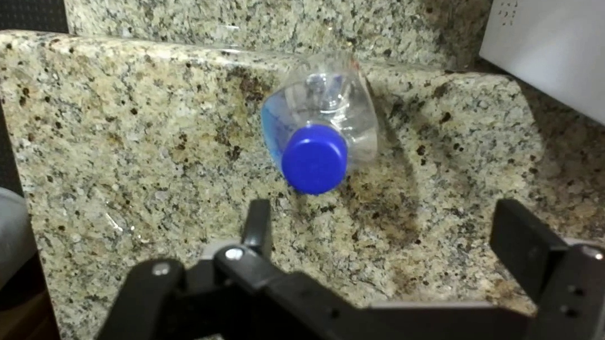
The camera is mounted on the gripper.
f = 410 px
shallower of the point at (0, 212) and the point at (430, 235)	The point at (430, 235).
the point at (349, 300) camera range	0.441 m.
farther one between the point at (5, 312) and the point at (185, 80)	The point at (5, 312).
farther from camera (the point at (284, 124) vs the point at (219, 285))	The point at (284, 124).
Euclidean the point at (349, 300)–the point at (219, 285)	0.355 m.
